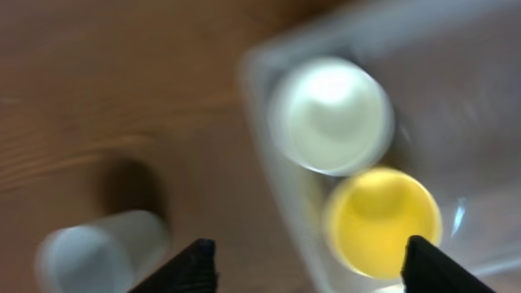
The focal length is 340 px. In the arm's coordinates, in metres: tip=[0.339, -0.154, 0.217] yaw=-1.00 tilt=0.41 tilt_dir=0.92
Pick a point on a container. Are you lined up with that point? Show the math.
Container: at (493, 43)
Spot straight below the gripper: (330, 167)
Gap right in the image ≈ 0.133 m
Gap up in the image ≈ 0.099 m
Image right, in the arm's axes = (cos(yaw), sin(yaw)) = (cos(-1.00), sin(-1.00)) = (0.540, -0.841)
Image up, in the arm's axes = (-sin(yaw), cos(yaw)) = (0.841, 0.540)
Move = gap right × image right + gap up × image up = 0.133 × (0.540, -0.841) + 0.099 × (0.841, 0.540) = (0.155, -0.058) m
Goal = tip + move = (0.339, -0.154) + (0.155, -0.058) = (0.494, -0.212) m
Length of the move = √(0.155² + (-0.058)²) = 0.165 m
Lined up (within 0.02 m)? 0.165 ≥ 0.02, so no
